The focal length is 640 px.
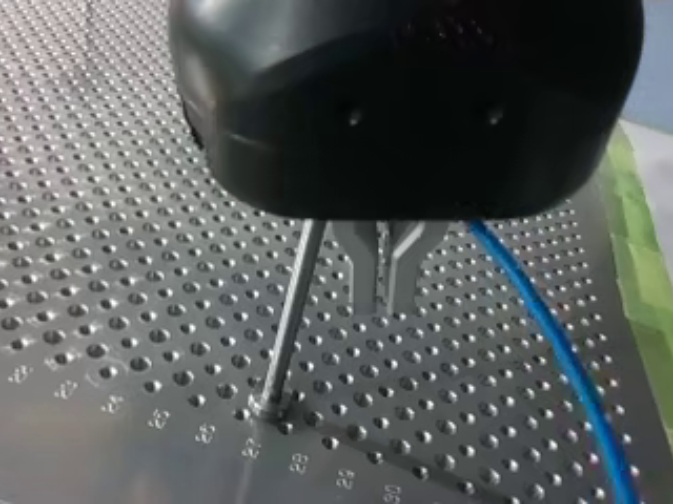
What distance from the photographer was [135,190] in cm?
39.5

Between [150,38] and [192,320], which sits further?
[150,38]

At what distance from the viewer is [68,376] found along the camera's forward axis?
0.267 m

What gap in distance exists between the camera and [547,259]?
0.445 meters

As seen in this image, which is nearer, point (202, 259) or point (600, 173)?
point (202, 259)

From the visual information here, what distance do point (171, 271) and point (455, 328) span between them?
0.158m

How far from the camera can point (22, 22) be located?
572 mm

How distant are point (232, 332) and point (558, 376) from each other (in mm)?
176

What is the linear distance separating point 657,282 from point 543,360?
0.518 feet

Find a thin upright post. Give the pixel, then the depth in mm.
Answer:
[289, 316], 247 mm

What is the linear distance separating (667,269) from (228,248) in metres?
0.328

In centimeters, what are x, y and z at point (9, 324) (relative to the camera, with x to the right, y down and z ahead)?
(-14.7, 3.3, 28.7)

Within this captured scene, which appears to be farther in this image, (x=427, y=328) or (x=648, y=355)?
(x=648, y=355)

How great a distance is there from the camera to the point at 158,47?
0.604m

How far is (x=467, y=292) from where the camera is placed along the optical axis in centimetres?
38.8

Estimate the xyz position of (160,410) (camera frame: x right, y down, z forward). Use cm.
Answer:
(-7.3, 6.6, 26.3)

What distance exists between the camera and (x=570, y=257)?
0.457 metres

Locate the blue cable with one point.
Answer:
[556, 347]

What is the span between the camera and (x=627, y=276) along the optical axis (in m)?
0.453
